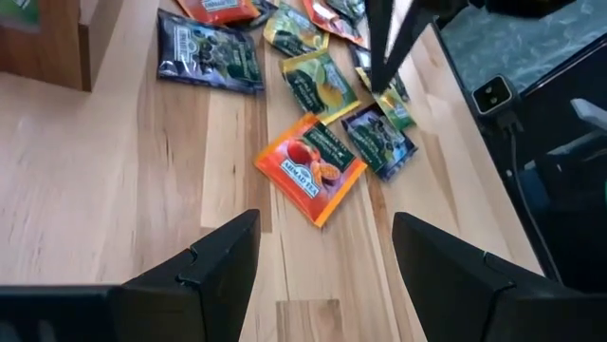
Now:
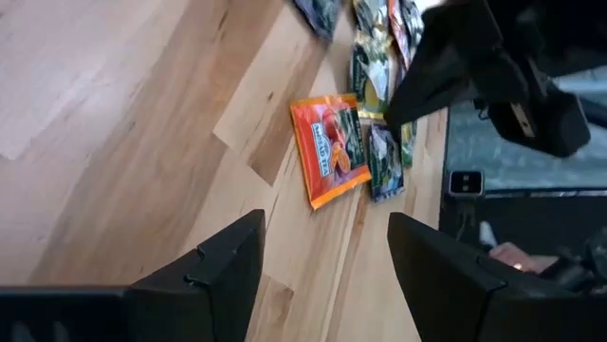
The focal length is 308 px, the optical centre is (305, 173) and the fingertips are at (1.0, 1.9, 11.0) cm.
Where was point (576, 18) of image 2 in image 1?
out of view
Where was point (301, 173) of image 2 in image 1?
[293, 205]
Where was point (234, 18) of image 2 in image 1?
[175, 136]
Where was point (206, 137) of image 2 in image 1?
[198, 232]
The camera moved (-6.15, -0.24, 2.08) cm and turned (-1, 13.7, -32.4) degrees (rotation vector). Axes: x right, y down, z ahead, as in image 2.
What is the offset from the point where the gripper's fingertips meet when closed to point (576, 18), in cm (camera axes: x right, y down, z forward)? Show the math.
In image 1: out of view, so can't triangulate
Depth by eye ≈ 16.5 cm
Right of the camera ≈ 14.7 cm
Down from the camera ≈ -8.4 cm
Offset = (right, down, depth) - fingertips = (14.7, -8.4, 16.5) - (1.0, 1.9, 11.0) = (13.7, -10.3, 5.5) cm
Between the fingers? no
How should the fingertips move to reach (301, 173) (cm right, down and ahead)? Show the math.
In image 1: (293, 205)
Lens distortion: small
With the camera's turn undone = (293, 205) rotated by (1, -13.7, 32.4) degrees = (206, 168)
Shift in x = 206 - 301 = -95 px
Pixels from centre = 206 - 305 = -99 px
Depth = (focal length * move right - pixels from centre * move ahead) / shift = (308 * (-6.15) - (-99) * 2.08) / (-95) = (-1894.2 - (-205.92)) / (-95) = -1688.28 / (-95) = 17.8 cm
Right of the camera = (x - centre x) * depth / focal length = (301 - 305) * 17.8 / 308 = -0.2 cm
Down from the camera = (y - centre y) * depth / focal length = (173 - 173) * 17.8 / 308 = 0.0 cm
Offset = (right, down, depth) - fingertips = (-0.2, 0.0, 17.8) - (1.0, 1.9, 11.0) = (-1.2, -1.9, 6.8) cm
Between the fingers? no
